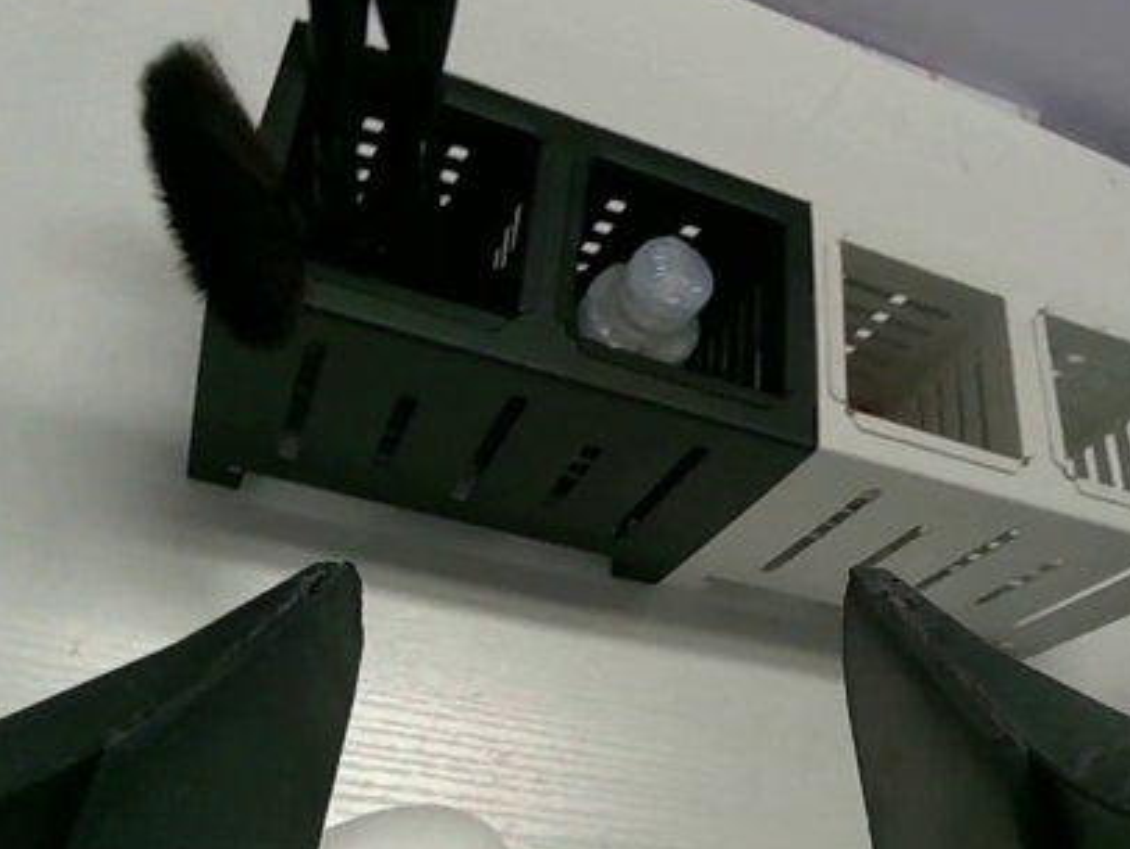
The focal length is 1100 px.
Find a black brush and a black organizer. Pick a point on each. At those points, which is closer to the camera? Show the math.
Black brush: pixel (221, 190), depth ≈ 26.5 cm
Black organizer: pixel (438, 388), depth ≈ 33.3 cm
Comparison: 26.5 < 33.3
Closer: black brush
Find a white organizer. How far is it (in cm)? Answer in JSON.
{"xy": [1020, 457], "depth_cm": 38.8}
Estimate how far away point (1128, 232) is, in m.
0.71
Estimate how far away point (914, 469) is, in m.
0.36
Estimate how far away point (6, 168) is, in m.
0.42
